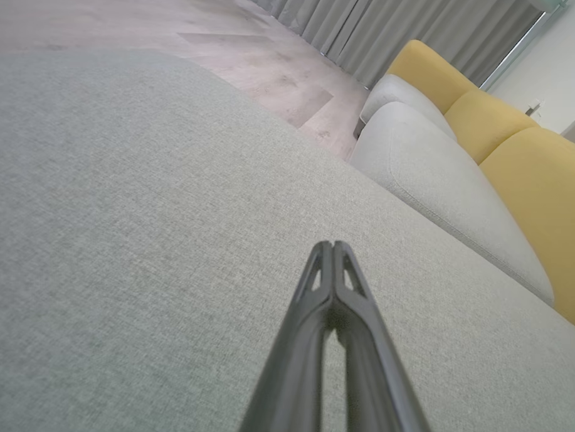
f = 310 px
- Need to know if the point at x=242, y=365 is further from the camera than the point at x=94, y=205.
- no
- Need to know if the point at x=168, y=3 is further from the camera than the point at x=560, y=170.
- yes
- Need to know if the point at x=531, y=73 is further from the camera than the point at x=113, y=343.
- yes
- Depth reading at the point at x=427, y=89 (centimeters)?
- about 243 centimetres
